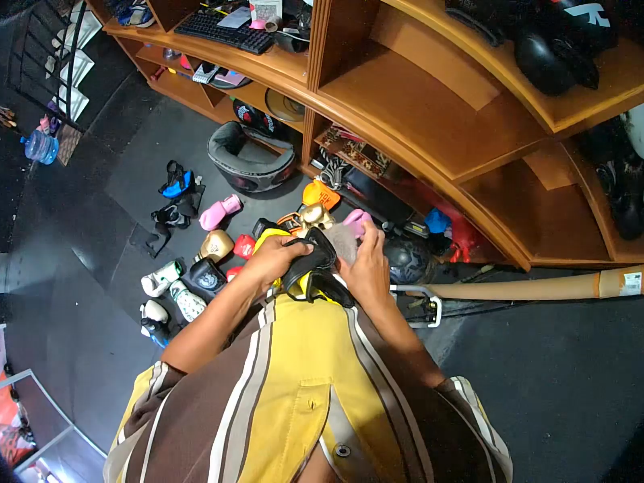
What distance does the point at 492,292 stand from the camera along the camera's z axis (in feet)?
2.763

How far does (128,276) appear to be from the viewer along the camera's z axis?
1.270 metres

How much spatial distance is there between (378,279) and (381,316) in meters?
0.065

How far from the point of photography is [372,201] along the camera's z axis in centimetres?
128.5

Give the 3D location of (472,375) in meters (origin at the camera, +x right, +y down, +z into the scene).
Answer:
(0.573, 0.510, 0.708)

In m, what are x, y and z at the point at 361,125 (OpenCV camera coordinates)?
(0.116, -0.331, 0.647)

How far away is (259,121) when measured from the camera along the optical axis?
119.9 cm

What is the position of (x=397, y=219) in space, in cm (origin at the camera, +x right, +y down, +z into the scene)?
(39.8, -11.7, 126.8)

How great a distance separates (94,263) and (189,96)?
141.2 centimetres

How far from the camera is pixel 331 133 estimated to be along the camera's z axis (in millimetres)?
961

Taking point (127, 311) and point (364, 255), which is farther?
point (127, 311)

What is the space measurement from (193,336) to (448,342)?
104.9 cm

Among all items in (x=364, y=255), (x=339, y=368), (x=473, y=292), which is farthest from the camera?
(x=473, y=292)

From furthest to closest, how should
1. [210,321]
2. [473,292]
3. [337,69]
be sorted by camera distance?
[473,292] → [337,69] → [210,321]

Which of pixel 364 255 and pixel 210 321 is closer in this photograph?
pixel 210 321

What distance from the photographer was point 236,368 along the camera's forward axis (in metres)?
0.254

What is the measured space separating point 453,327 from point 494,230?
1.757 feet

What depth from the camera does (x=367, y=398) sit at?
20.7cm

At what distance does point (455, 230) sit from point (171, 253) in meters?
1.570

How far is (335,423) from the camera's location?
174mm

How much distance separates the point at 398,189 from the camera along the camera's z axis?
1.006 metres

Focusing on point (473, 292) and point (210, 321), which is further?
point (473, 292)

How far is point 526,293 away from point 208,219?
4.898 ft
